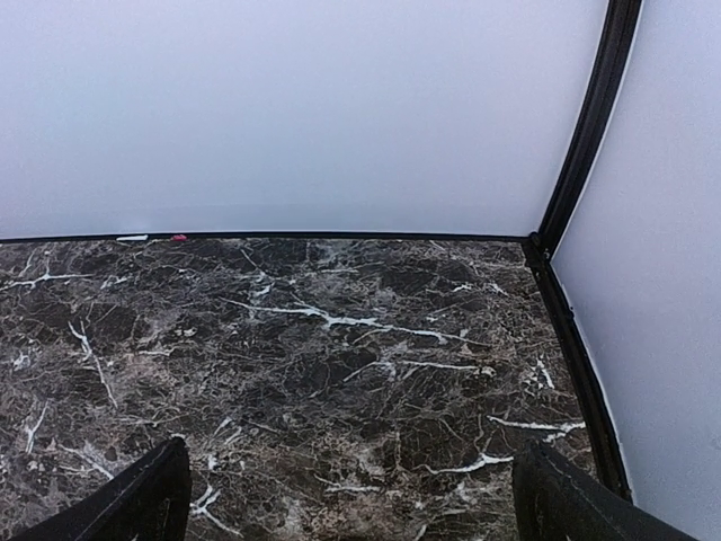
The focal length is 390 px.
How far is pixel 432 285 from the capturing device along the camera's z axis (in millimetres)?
493

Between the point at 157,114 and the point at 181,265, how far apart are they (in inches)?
8.33

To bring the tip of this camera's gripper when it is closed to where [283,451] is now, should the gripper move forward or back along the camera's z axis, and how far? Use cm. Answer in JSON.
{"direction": "forward", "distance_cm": 24.5}

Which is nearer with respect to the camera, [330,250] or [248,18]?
[248,18]

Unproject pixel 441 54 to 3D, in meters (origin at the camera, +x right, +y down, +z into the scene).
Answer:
(0.106, -0.253, 0.395)

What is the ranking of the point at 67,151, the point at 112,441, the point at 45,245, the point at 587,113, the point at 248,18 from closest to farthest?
the point at 112,441
the point at 248,18
the point at 587,113
the point at 67,151
the point at 45,245

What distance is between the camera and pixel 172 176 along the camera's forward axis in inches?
19.86

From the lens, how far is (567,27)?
1.165 ft

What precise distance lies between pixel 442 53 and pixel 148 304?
0.482 metres

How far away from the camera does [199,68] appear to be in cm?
39.8

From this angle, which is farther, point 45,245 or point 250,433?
point 45,245

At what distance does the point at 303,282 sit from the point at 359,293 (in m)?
0.074

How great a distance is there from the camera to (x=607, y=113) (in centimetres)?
40.3

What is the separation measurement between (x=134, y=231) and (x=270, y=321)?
1.042 ft

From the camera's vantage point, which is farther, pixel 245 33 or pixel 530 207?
pixel 530 207

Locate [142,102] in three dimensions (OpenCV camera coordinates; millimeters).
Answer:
(-270, -220, 421)

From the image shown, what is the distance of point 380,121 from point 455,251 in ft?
0.697

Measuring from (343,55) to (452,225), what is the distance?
0.301 m

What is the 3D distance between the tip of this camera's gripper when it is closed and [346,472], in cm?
26.8

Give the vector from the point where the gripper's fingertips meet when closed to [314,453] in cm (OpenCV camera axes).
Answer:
(-3.4, 12.1, 24.5)

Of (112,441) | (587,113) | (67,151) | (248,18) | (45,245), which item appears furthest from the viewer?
(45,245)

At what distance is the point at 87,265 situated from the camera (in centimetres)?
50.9

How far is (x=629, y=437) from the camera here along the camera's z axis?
13.57 inches

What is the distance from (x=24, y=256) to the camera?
523mm

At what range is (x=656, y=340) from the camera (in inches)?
12.84

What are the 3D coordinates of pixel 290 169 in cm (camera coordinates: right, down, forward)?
(-8.1, -13.7, 50.6)

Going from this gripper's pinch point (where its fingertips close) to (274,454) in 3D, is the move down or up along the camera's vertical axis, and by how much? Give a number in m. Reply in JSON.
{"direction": "down", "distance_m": 0.122}
